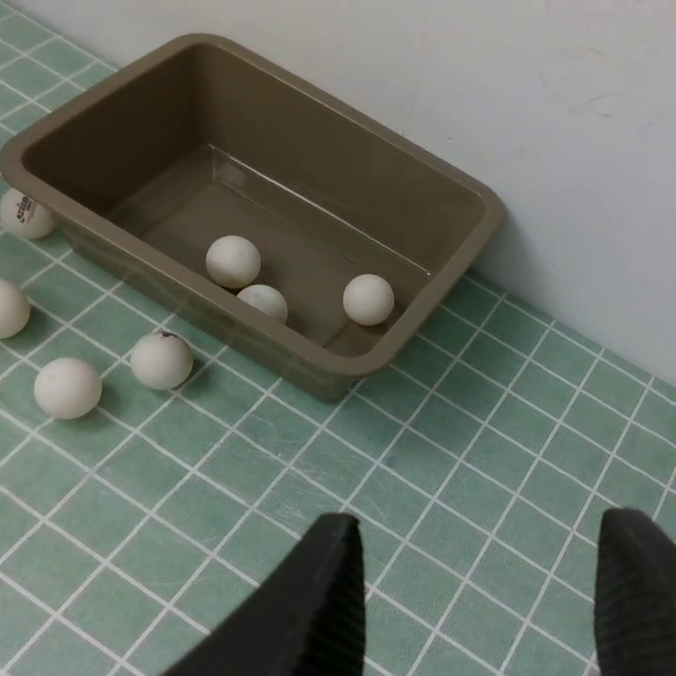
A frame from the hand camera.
Does the box surpass 12 cm in width?
[A] No [B] Yes
Answer:
[B]
In the real world, how long is the box?
[A] 14.2 cm [B] 30.3 cm [C] 3.1 cm [D] 6.7 cm
Answer:
[B]
